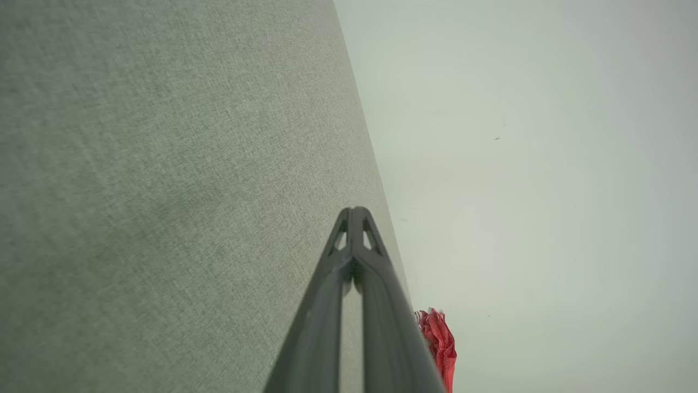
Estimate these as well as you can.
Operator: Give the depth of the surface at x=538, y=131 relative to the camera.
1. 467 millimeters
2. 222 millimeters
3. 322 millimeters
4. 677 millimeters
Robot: 1
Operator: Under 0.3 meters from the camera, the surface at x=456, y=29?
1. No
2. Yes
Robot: 1
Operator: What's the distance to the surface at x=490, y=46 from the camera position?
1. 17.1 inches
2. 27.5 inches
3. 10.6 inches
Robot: 1
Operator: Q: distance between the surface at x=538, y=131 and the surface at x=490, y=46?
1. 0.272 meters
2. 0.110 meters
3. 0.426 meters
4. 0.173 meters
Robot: 4
